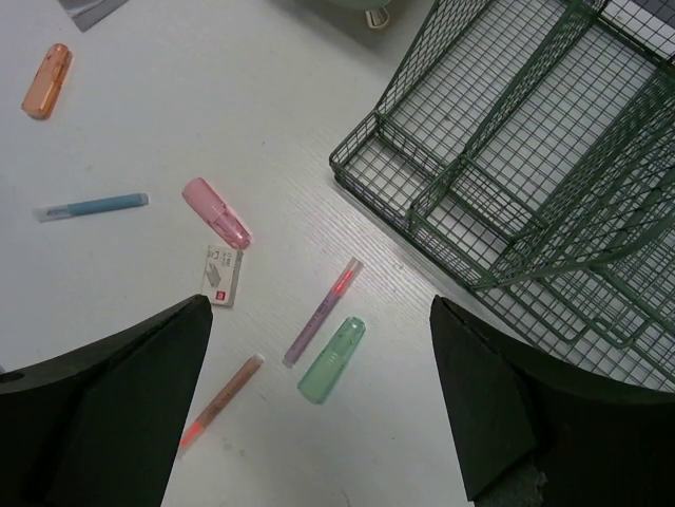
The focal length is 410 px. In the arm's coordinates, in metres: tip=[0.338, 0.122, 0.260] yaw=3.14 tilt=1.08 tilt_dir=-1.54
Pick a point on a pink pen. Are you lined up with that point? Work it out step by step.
Pink pen: pixel (354, 266)
Where the gripper would land, going straight down: (346, 325)
Offset right in the image ≈ 0.007 m
Offset up in the image ≈ 0.056 m
Image right, in the arm's axes = (cos(yaw), sin(yaw)) = (cos(3.14), sin(3.14)) = (-1.000, 0.002)
Image up, in the arm's axes = (-sin(yaw), cos(yaw)) = (-0.002, -1.000)
Move = offset right × image right + offset up × image up = 0.007 × (-1.000, 0.002) + 0.056 × (-0.002, -1.000) = (-0.007, -0.056) m
Goal = tip + move = (0.338, 0.122) + (-0.007, -0.056) = (0.331, 0.066) m
Distance to move = √((-0.007)² + (-0.056)²) = 0.056 m
Lined up (within 0.02 m)? 0.056 ≥ 0.02, so no
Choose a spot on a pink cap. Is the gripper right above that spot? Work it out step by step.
Pink cap: pixel (200, 195)
Where the gripper would land, going straight down: (346, 325)
Offset right in the image ≈ -0.146 m
Offset up in the image ≈ 0.126 m
Image right, in the arm's axes = (cos(yaw), sin(yaw)) = (cos(3.14), sin(3.14)) = (-1.000, 0.002)
Image up, in the arm's axes = (-sin(yaw), cos(yaw)) = (-0.002, -1.000)
Move = offset right × image right + offset up × image up = -0.146 × (-1.000, 0.002) + 0.126 × (-0.002, -1.000) = (0.146, -0.126) m
Goal = tip + move = (0.338, 0.122) + (0.146, -0.126) = (0.484, -0.004) m
Distance to move = √(0.146² + (-0.126)²) = 0.193 m
Lined up (within 0.02 m)? 0.193 ≥ 0.02, so no
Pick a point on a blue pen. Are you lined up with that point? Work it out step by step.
Blue pen: pixel (50, 213)
Where the gripper would land, going straight down: (346, 325)
Offset right in the image ≈ -0.311 m
Offset up in the image ≈ 0.112 m
Image right, in the arm's axes = (cos(yaw), sin(yaw)) = (cos(3.14), sin(3.14)) = (-1.000, 0.002)
Image up, in the arm's axes = (-sin(yaw), cos(yaw)) = (-0.002, -1.000)
Move = offset right × image right + offset up × image up = -0.311 × (-1.000, 0.002) + 0.112 × (-0.002, -1.000) = (0.311, -0.113) m
Goal = tip + move = (0.338, 0.122) + (0.311, -0.113) = (0.649, 0.009) m
Distance to move = √(0.311² + (-0.113)²) = 0.331 m
Lined up (within 0.02 m)? 0.331 ≥ 0.02, so no
